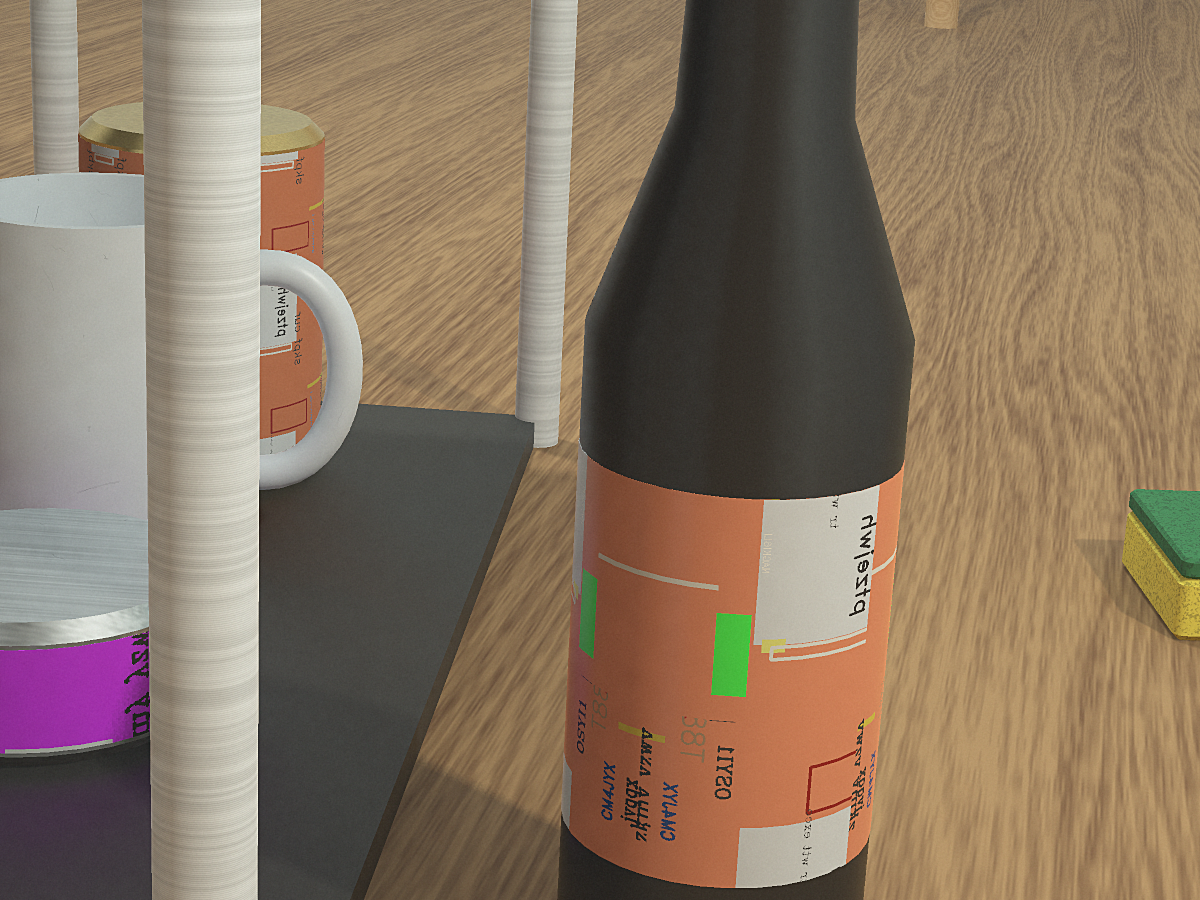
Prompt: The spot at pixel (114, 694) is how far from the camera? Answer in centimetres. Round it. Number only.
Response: 53

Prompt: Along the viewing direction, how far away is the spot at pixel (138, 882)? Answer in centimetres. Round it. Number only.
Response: 48

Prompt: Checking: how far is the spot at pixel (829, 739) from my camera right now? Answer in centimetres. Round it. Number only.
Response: 42

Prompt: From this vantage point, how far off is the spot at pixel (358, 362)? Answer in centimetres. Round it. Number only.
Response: 65

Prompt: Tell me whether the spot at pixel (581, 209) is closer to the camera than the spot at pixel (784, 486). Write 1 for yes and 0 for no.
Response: 0

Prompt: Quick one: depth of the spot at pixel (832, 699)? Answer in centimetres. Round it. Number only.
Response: 42

